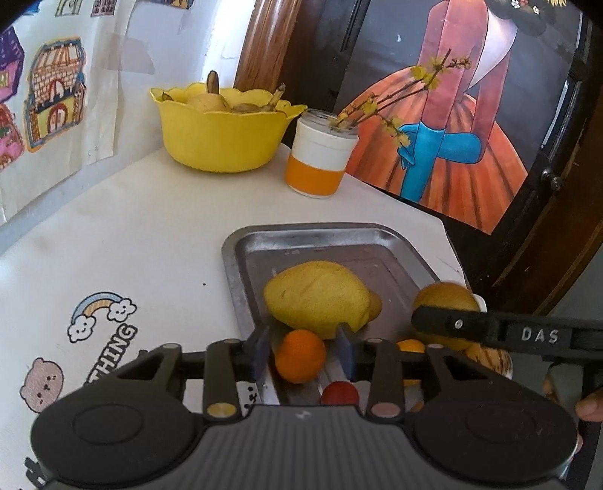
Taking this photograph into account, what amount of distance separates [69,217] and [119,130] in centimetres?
13.3

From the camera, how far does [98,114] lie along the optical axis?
21.4 centimetres

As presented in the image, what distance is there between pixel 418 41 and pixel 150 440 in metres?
0.748

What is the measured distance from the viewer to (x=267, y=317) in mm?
199

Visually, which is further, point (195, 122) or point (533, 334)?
point (195, 122)

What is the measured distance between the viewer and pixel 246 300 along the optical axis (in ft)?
0.629

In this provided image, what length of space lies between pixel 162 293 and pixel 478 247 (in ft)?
2.916

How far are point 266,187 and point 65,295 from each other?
269 mm

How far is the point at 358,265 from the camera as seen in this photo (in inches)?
10.68

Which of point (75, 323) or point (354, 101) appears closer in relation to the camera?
point (75, 323)

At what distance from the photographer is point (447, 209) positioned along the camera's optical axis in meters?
0.712

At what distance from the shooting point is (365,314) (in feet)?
0.572

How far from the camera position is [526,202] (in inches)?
25.30

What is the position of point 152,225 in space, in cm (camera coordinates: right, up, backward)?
(-14.4, 3.4, -23.9)

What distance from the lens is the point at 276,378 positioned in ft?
0.518

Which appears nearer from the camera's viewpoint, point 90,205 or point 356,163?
point 90,205

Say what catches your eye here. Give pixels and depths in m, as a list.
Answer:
- orange-and-white cup [319,158]: 0.327 m
- big yellow mango [317,294]: 0.169 m
- metal tray [320,236]: 0.279 m

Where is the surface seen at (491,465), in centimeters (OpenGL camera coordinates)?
(3.7, -4.0, -3.4)
